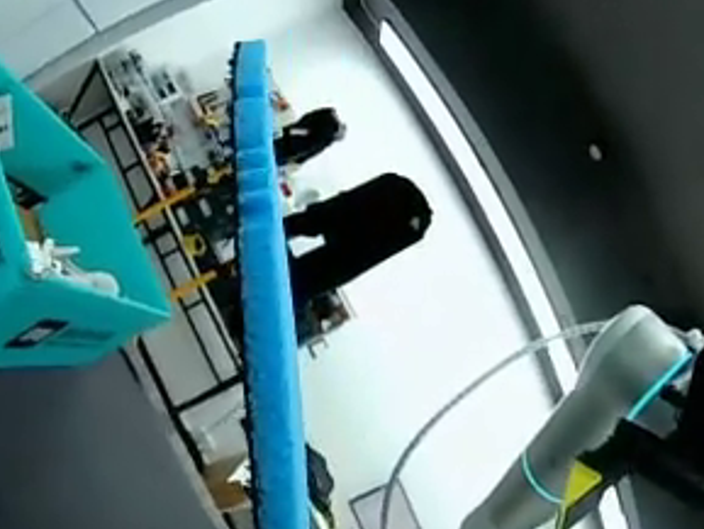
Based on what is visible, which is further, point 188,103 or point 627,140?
point 188,103

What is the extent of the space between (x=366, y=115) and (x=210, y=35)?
4.155 feet

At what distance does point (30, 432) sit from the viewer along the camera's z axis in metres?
0.45

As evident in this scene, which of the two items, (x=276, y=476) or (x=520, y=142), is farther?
(x=520, y=142)

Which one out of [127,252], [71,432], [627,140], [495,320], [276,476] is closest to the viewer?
[276,476]

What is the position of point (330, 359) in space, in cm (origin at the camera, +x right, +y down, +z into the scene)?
(-14.0, 61.1, 327.4)

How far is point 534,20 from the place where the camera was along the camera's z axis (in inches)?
120.36

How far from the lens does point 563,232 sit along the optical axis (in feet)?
10.47

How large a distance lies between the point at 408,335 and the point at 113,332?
2.86 meters

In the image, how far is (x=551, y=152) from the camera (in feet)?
10.79

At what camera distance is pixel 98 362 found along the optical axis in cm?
73.9

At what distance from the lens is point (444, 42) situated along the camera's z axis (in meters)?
3.40

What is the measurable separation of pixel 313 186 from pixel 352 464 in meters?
1.88

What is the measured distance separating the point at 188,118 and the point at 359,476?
2.75m

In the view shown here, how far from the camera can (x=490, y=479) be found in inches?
126.43

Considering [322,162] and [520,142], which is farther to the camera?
[322,162]

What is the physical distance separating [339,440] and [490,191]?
186.7 centimetres

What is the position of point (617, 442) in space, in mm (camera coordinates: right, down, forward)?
(163, 96, 268)

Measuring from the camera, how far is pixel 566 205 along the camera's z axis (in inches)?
127.14

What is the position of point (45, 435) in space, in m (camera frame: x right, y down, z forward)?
(-0.340, 0.173, 0.472)

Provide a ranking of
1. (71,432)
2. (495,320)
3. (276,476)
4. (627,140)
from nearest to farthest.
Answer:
(276,476) → (71,432) → (627,140) → (495,320)

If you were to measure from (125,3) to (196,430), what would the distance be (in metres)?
2.89

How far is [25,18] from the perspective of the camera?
234.5 cm
